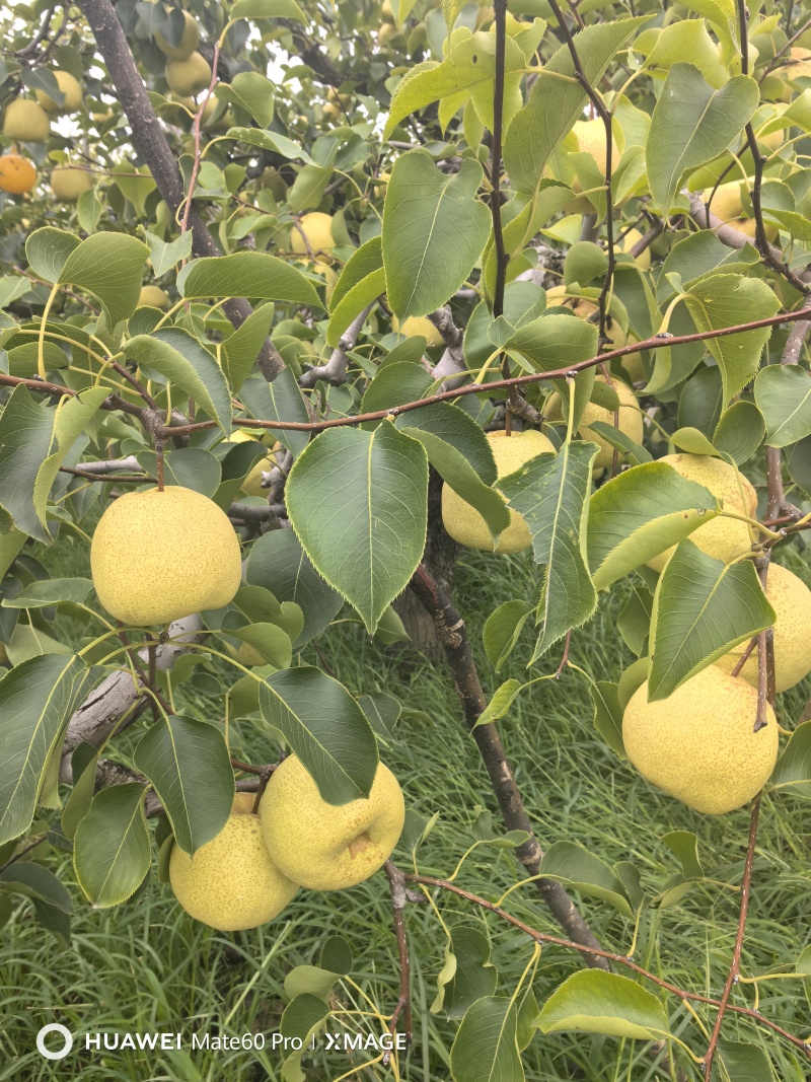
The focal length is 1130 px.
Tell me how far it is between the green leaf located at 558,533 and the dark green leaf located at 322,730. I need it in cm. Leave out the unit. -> 19.8
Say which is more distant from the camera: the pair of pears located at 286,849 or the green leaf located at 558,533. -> pair of pears
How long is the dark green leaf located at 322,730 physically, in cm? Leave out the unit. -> 8.9
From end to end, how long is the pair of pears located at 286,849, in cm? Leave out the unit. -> 15.8
